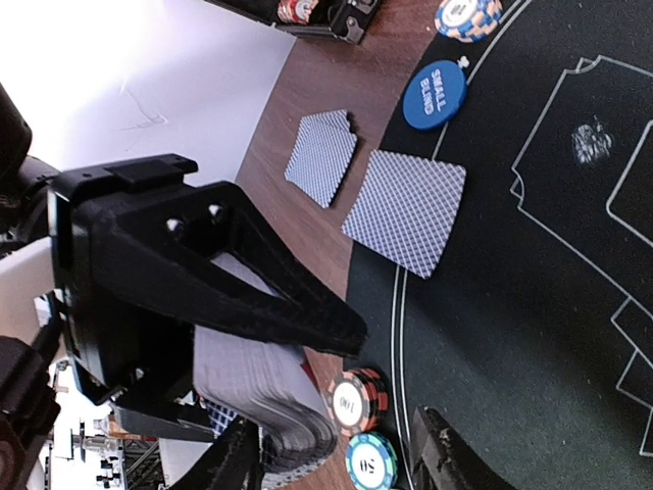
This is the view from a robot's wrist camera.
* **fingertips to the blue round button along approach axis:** 148 mm
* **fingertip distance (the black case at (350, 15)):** 313 mm
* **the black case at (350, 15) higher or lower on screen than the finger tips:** higher
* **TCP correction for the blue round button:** 60 mm to the right; 90 mm up
